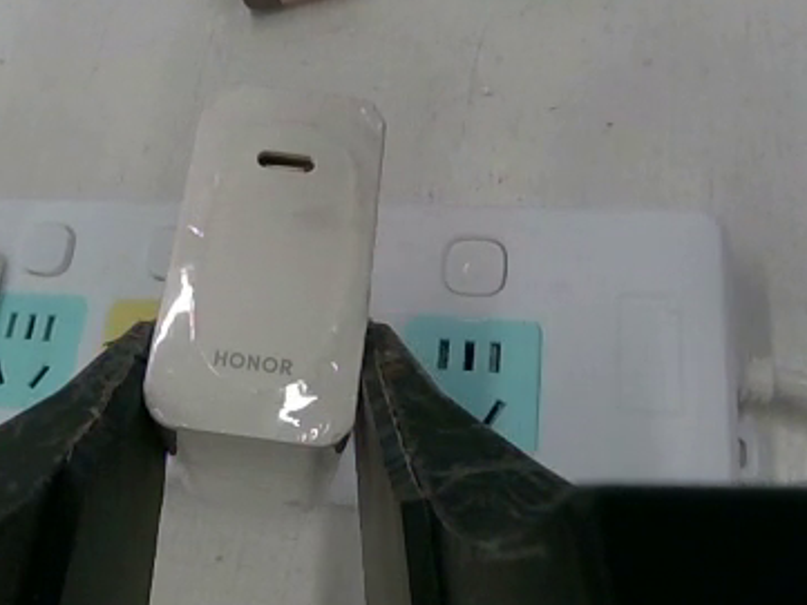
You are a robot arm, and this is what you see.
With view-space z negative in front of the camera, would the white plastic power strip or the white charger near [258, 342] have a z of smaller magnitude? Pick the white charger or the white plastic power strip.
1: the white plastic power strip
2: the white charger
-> 2: the white charger
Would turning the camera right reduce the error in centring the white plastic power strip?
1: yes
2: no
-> 1: yes
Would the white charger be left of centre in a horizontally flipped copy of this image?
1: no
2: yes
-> 1: no
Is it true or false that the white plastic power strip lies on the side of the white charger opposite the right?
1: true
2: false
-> 2: false
